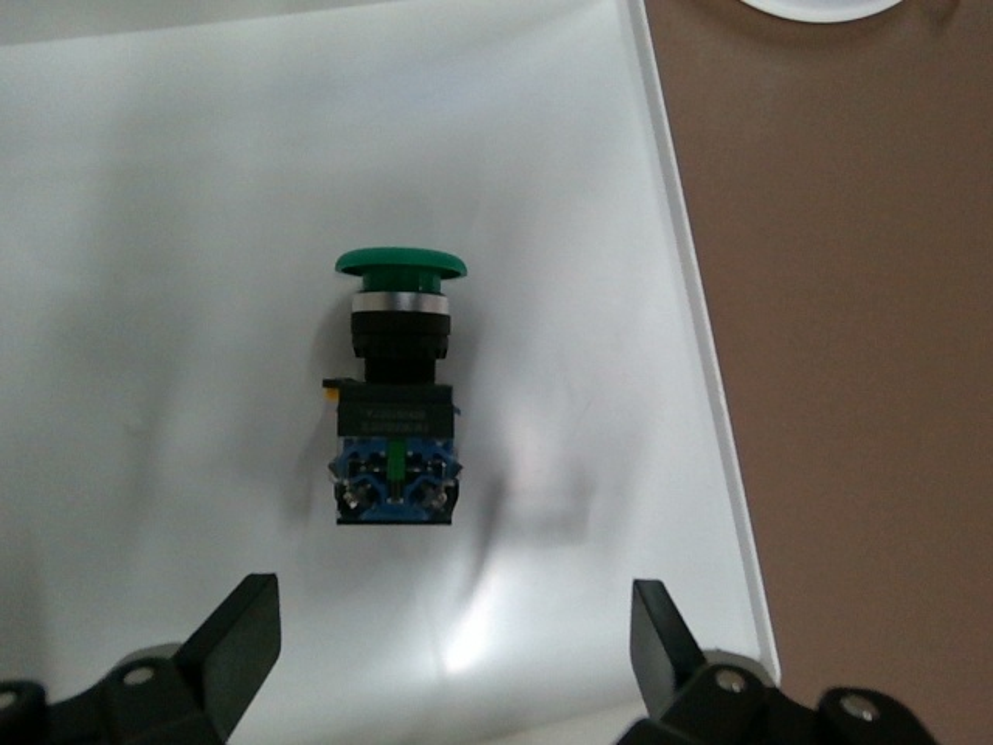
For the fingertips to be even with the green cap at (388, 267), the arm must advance 1.8 centimetres.
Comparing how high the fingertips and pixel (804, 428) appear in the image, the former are lower.
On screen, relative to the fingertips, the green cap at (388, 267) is higher.
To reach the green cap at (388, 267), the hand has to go left.
